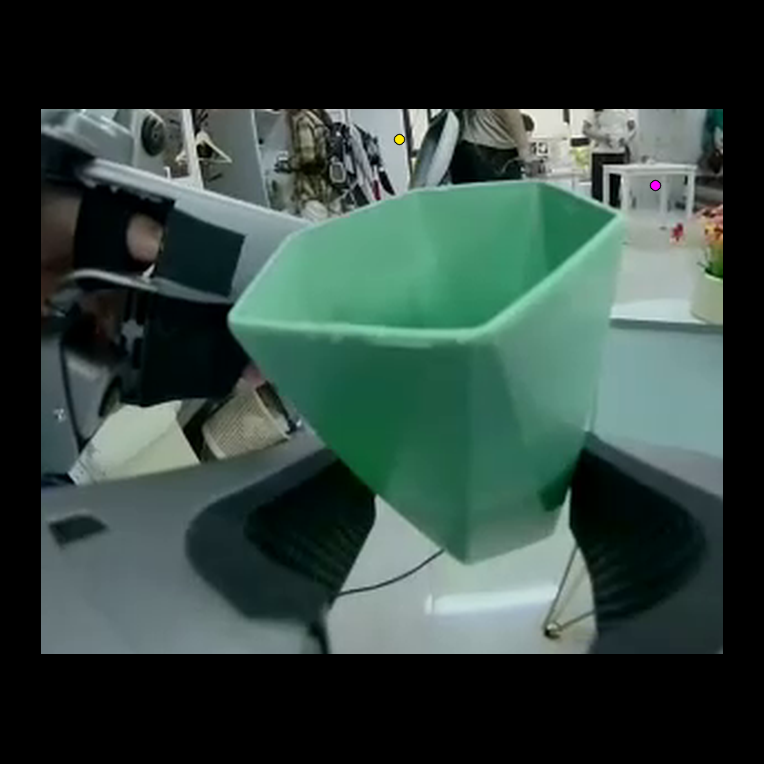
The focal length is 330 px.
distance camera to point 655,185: 2.92 meters.
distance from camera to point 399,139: 3.76 meters.
